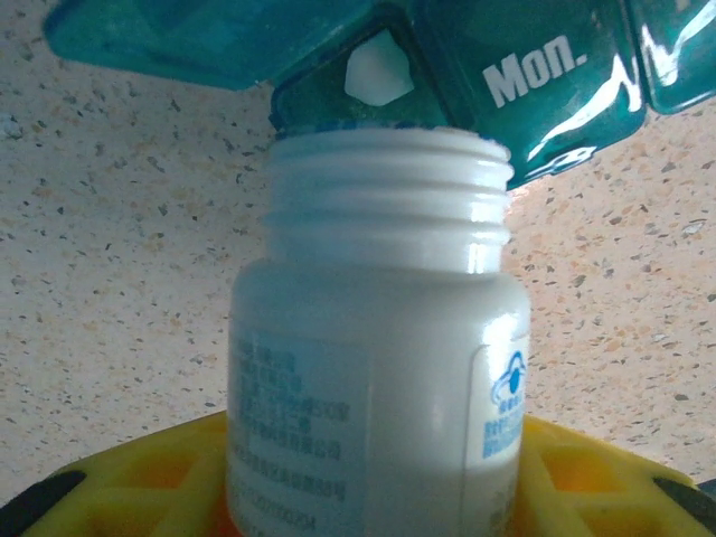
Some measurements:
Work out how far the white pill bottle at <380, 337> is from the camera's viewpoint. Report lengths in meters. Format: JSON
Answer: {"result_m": 0.050}
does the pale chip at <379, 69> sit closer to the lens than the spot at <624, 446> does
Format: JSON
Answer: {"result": true}
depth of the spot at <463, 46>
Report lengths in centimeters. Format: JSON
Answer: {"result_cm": 6.4}
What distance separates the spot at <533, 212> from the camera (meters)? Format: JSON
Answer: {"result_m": 0.112}
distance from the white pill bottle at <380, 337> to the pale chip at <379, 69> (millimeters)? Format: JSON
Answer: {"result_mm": 43}
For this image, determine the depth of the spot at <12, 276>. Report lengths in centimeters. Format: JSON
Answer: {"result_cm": 13.8}
